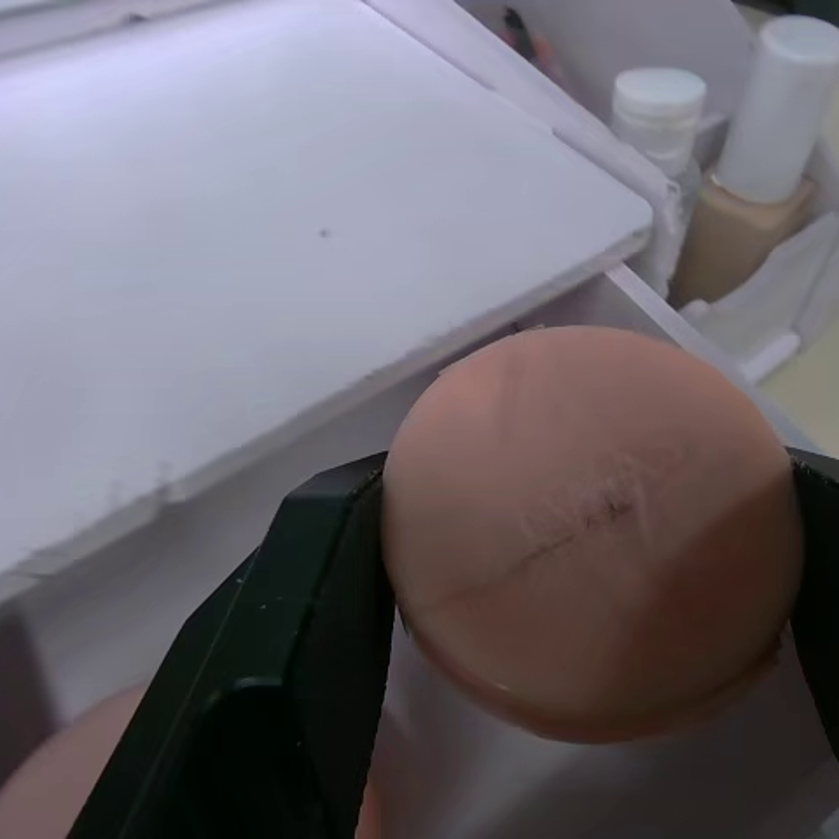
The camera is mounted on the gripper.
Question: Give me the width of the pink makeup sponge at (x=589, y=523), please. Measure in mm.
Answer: 50mm

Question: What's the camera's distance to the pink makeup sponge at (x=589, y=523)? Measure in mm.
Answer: 80mm

